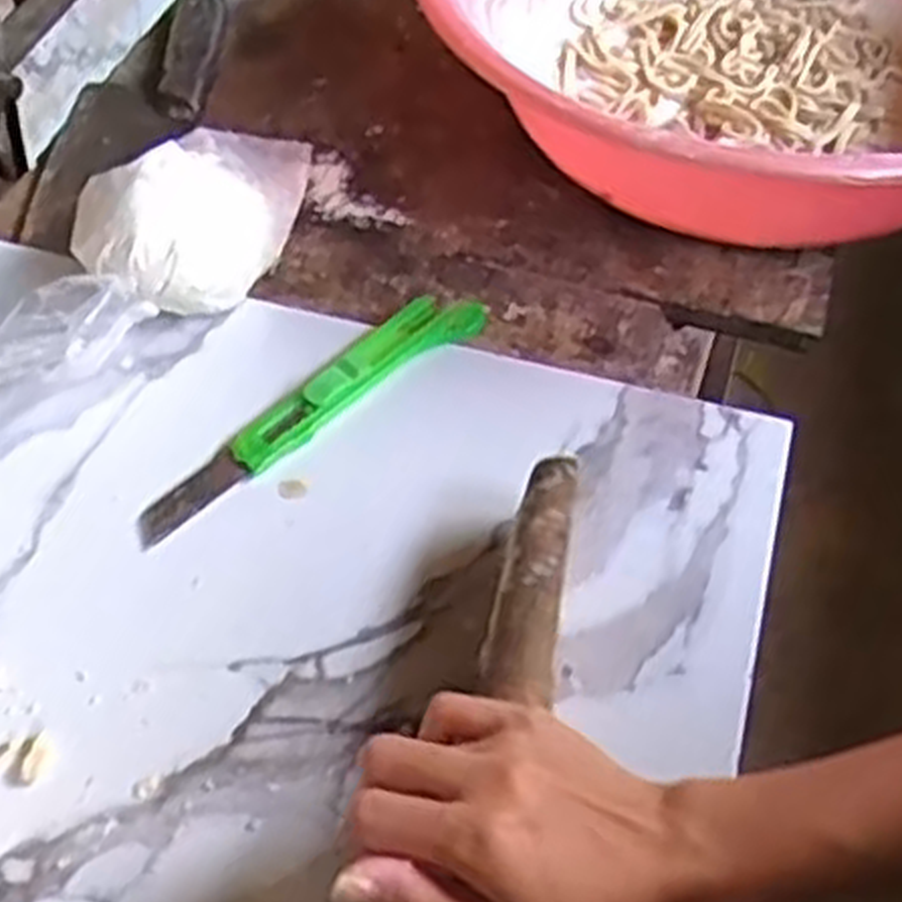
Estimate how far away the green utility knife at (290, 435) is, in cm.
55.4
